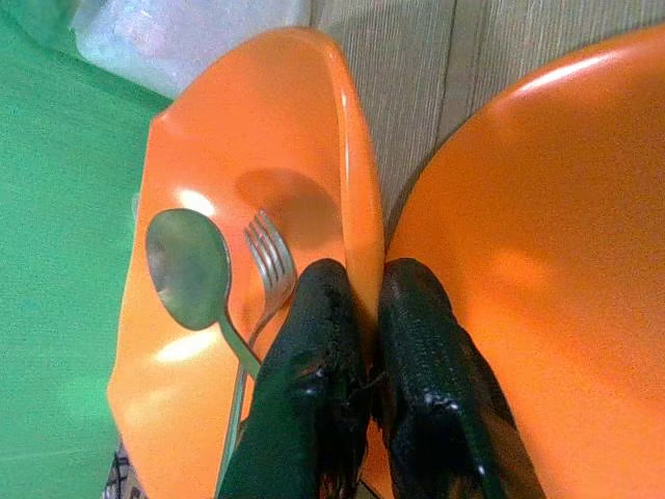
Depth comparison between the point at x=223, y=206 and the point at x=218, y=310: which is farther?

the point at x=223, y=206

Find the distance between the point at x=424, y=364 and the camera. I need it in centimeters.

6.3 cm

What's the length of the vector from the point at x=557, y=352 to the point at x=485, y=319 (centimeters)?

2.2 cm

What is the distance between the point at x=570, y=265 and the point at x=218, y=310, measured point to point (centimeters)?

13.2 cm

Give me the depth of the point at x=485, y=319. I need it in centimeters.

13.4 cm

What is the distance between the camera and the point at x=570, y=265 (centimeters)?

12.1 cm

